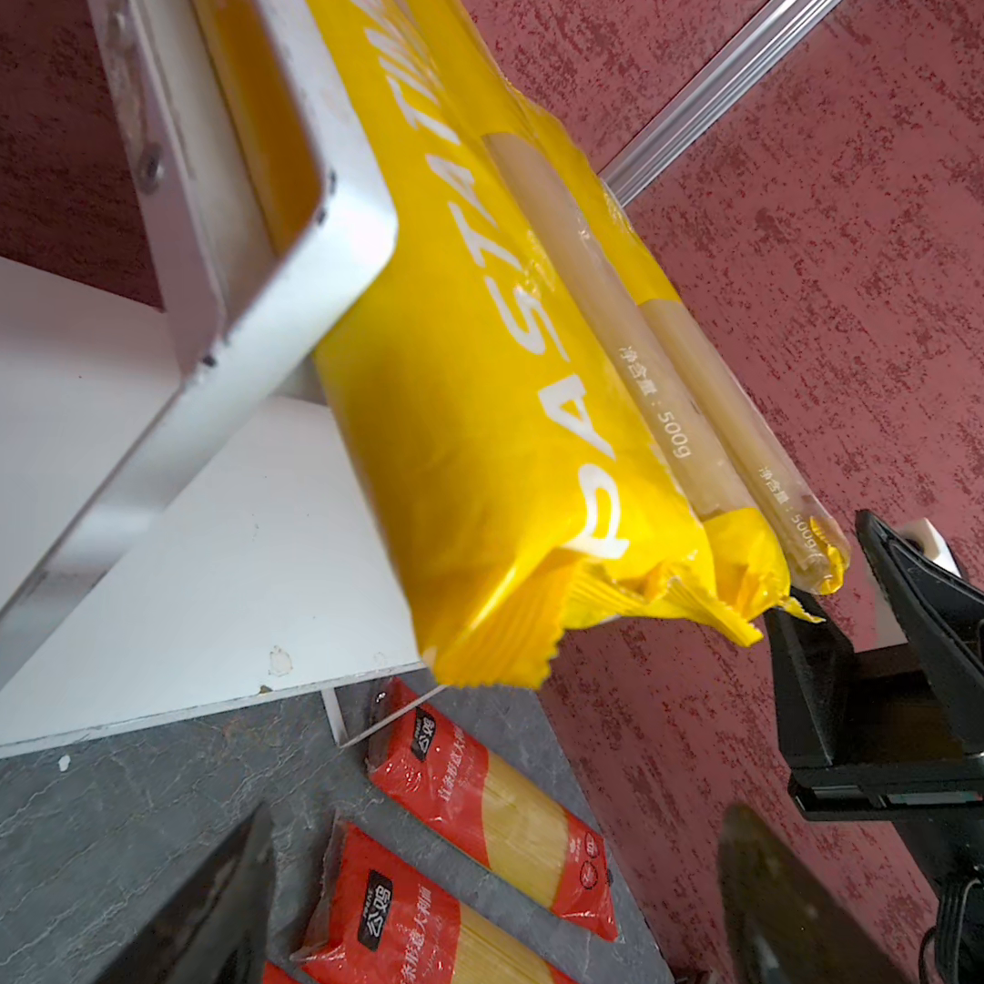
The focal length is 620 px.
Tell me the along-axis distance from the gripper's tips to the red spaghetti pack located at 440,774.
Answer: 11.0 inches
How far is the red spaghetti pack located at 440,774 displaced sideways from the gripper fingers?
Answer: Left 1.6 inches
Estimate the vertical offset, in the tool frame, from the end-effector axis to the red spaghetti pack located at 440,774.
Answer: Down 12.5 inches
